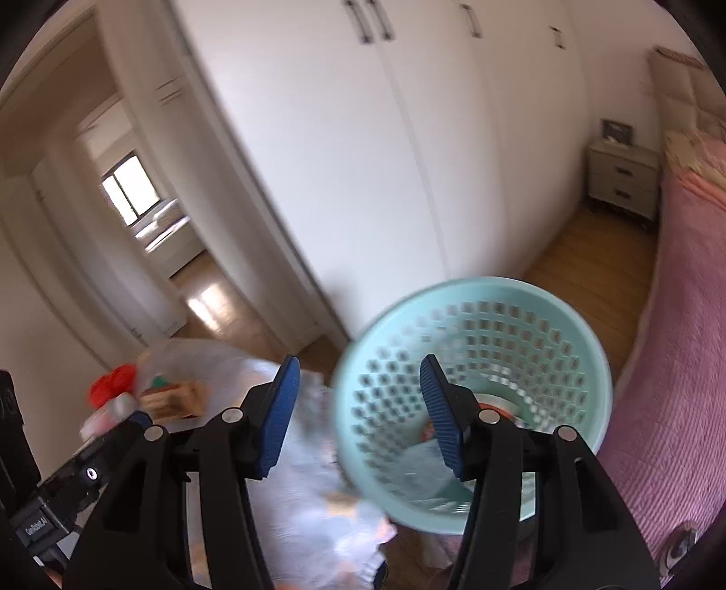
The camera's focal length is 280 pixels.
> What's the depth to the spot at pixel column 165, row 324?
2025 mm from the camera.
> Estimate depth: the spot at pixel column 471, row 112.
It's roughly 619 mm from the lens.
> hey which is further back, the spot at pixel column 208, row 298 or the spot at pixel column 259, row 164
The spot at pixel column 208, row 298 is deeper.
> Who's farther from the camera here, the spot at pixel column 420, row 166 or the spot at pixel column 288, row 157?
The farther one is the spot at pixel column 420, row 166.
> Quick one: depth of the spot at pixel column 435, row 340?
Approximately 356 mm.
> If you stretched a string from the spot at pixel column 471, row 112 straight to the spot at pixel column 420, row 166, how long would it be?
~266 mm
